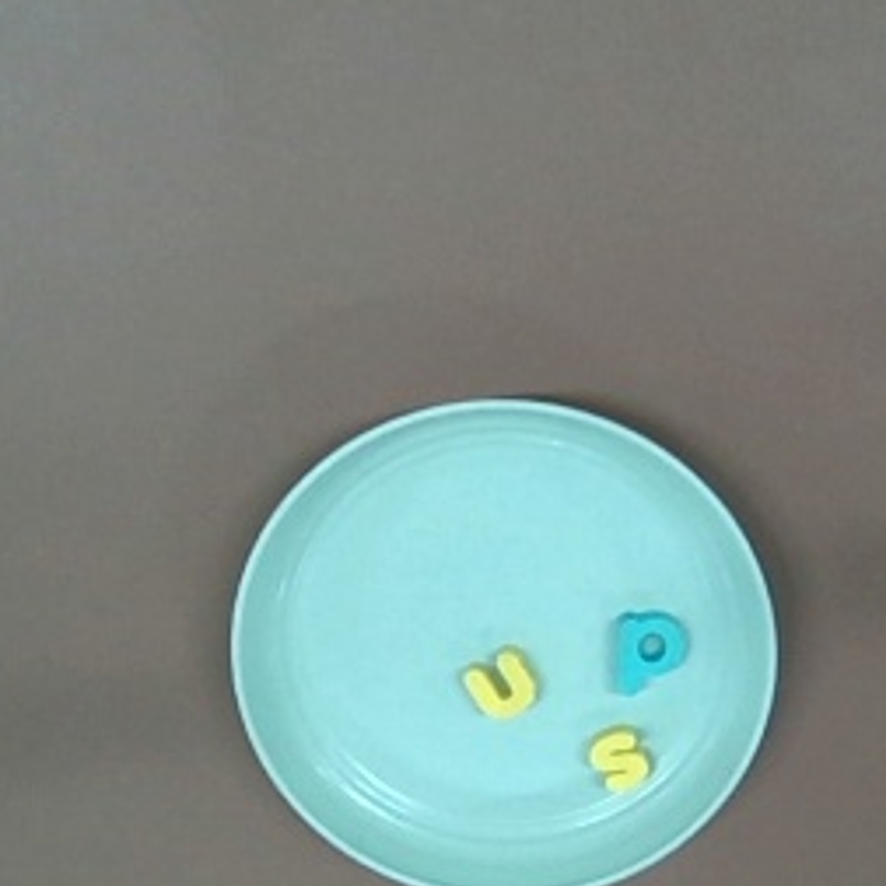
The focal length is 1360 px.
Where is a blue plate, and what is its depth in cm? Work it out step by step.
Position in the image: (460, 534)
Edge pixels: (264, 530), (743, 770)
Apparent size = √((743 - 264)² + (770 - 530)²) = 536 px
Real size ≈ 19.7 cm
Depth = focal length · real size / apparent size = 1360 · 19.7 / 536 = 50.0 cm
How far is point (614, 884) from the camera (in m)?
0.556
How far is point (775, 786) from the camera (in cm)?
53.9
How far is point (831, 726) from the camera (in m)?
0.529
